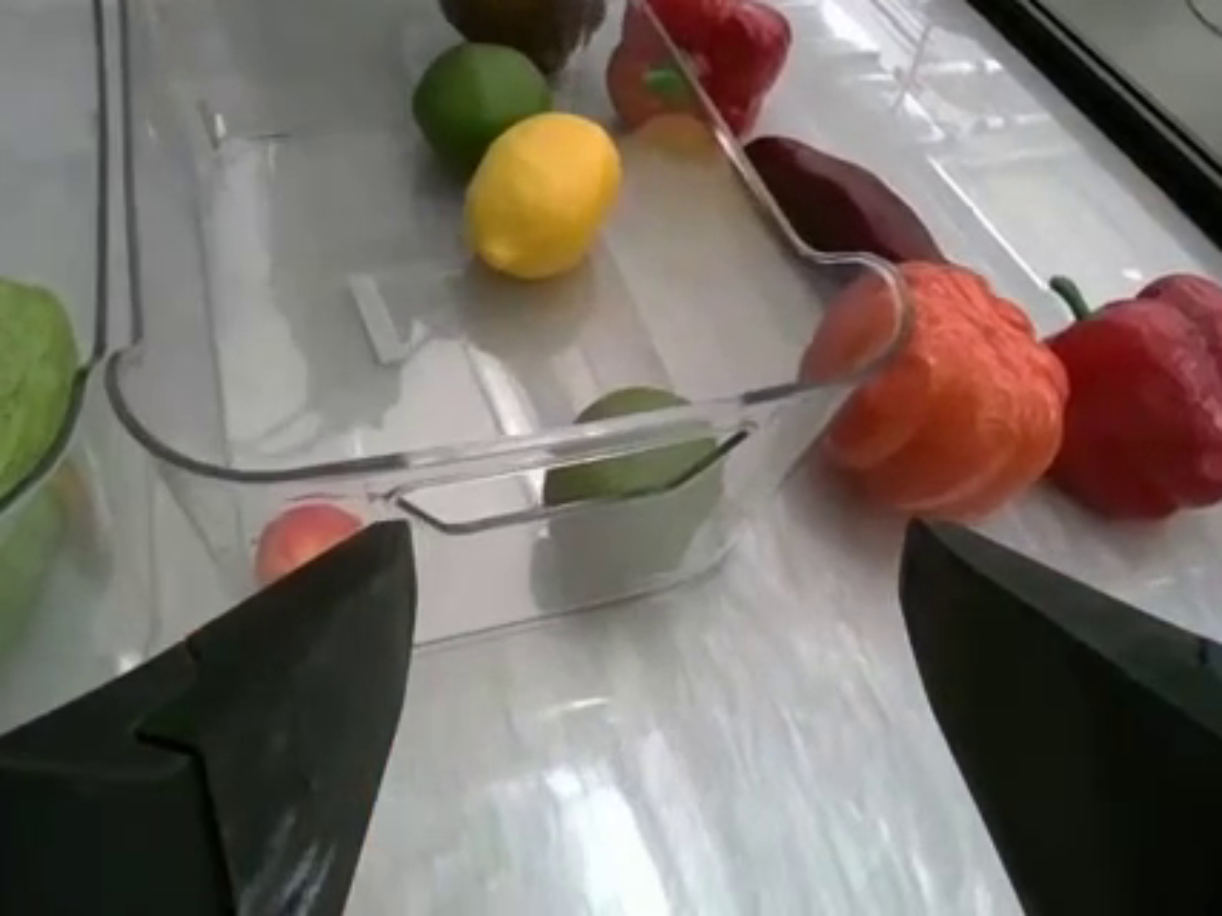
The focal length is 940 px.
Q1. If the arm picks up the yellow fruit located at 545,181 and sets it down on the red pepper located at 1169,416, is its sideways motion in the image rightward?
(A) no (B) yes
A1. (B) yes

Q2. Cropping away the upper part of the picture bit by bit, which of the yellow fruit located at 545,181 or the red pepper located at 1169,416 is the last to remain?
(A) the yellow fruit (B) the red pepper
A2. (B) the red pepper

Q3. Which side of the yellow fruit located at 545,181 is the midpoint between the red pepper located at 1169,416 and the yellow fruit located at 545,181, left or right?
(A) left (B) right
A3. (B) right

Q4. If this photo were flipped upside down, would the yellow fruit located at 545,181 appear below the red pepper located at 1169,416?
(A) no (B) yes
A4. (B) yes

